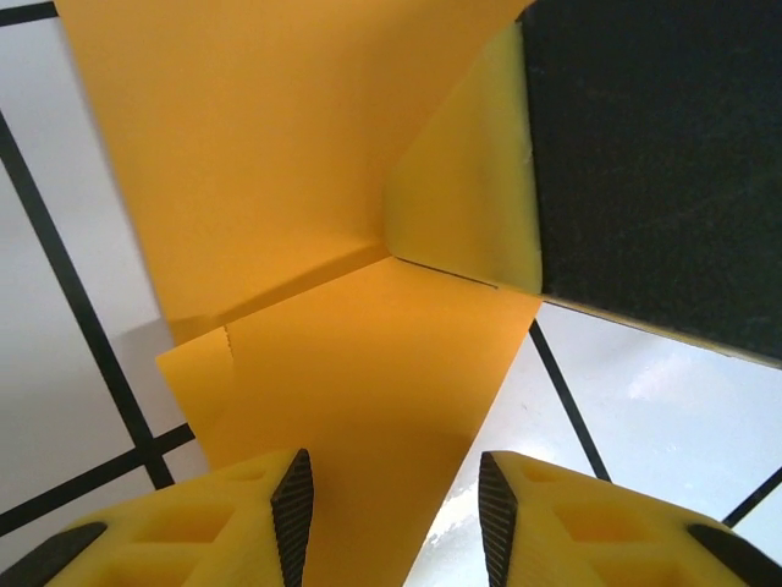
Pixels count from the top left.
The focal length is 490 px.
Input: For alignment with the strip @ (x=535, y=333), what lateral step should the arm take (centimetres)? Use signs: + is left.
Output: -4.0
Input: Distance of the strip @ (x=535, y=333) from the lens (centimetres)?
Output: 13.7
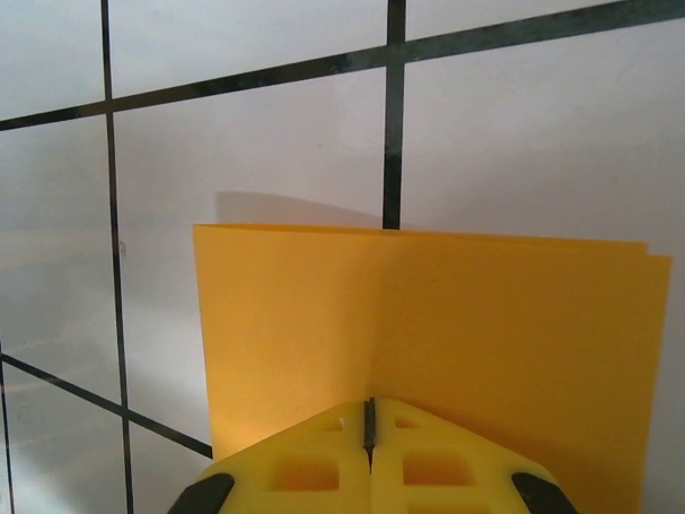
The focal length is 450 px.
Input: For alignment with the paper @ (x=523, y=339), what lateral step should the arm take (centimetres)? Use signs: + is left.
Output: -2.3
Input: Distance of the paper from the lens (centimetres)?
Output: 7.0
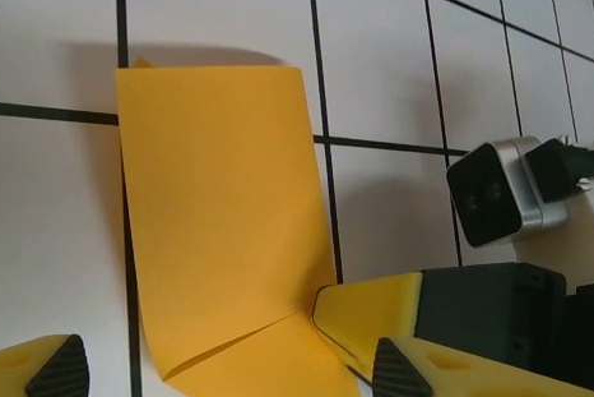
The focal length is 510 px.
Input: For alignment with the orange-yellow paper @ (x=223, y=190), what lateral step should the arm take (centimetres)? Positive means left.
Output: 0.2
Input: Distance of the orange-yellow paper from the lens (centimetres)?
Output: 18.4
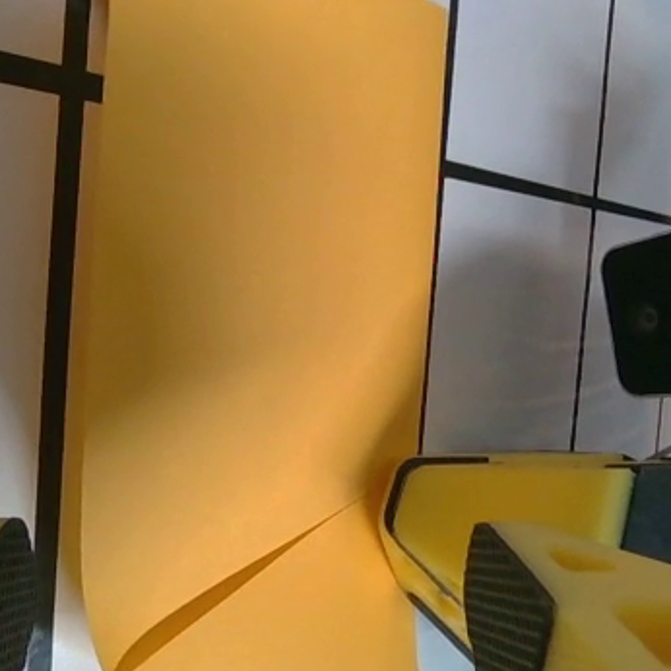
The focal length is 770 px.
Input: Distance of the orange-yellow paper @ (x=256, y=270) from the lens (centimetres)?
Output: 12.6
